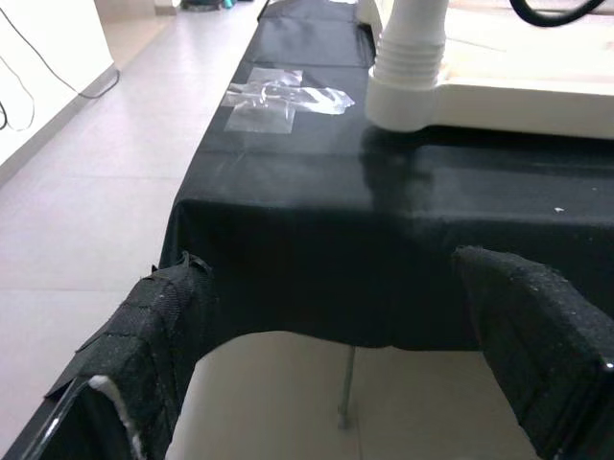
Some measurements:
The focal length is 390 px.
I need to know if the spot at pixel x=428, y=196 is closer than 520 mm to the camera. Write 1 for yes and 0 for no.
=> 1
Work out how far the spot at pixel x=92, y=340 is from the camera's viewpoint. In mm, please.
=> It's 67 mm away.
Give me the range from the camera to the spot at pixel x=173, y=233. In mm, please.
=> Depth: 256 mm.
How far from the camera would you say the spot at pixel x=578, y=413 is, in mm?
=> Around 62 mm.
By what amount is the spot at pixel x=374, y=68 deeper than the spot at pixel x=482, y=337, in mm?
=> by 185 mm
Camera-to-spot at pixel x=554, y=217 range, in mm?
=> Somewhere near 246 mm.
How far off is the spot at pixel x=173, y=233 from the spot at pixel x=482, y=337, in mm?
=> Approximately 212 mm.
